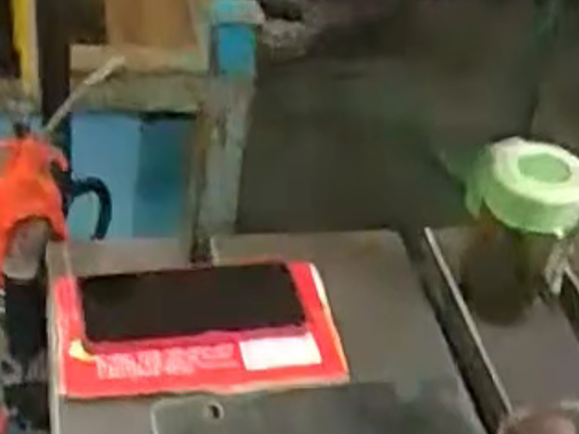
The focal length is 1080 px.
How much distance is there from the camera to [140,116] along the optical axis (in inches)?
42.22

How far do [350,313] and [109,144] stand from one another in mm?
367

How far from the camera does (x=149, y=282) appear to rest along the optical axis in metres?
0.835

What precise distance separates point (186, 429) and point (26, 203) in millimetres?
351

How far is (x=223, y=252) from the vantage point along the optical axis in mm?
873

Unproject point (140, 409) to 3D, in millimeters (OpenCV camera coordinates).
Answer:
(-98, 127, 714)

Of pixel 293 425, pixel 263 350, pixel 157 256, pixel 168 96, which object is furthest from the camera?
pixel 168 96

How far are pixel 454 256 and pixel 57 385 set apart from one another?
0.334 metres

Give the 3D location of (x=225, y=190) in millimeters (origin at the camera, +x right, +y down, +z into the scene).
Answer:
(-70, -29, 1173)

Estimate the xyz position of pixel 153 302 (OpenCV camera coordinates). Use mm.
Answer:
(-106, 67, 840)

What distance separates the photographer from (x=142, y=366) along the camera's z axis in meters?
0.753

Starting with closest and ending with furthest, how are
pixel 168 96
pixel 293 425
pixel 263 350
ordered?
pixel 293 425 < pixel 263 350 < pixel 168 96

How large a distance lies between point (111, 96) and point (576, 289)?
47.7 cm

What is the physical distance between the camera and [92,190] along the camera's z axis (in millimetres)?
1035

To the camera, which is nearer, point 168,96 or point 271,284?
point 271,284

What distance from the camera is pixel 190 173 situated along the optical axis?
3.773 feet

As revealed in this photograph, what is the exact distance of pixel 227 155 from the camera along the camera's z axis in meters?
1.117

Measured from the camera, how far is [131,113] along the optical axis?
3.519 ft

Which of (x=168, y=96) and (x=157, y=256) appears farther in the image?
(x=168, y=96)

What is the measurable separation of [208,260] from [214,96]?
244 mm

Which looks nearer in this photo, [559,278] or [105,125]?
[559,278]

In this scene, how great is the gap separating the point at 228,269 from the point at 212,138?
291 millimetres

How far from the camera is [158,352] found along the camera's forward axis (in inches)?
30.09
